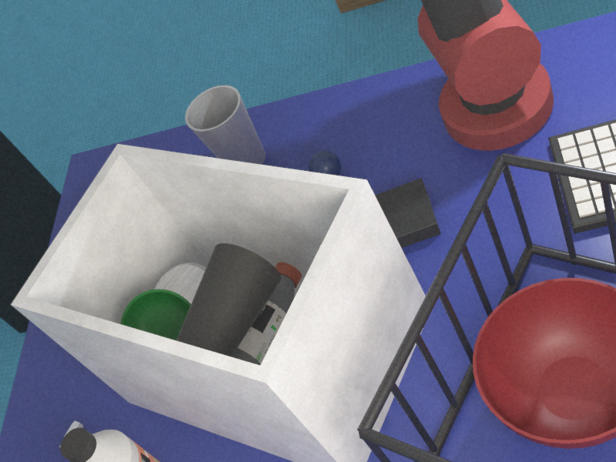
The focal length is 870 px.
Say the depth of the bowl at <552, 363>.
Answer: About 82.6 centimeters
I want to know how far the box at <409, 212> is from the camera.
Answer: About 97.3 centimeters
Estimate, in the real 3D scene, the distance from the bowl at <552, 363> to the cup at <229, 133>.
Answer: About 47.5 centimeters
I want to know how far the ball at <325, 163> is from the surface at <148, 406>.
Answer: About 34.8 centimeters
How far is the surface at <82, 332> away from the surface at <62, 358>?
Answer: About 29.5 centimeters
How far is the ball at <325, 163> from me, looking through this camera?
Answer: About 104.5 centimeters
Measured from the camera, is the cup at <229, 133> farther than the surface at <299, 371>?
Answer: Yes
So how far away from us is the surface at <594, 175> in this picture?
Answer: About 74.4 centimeters
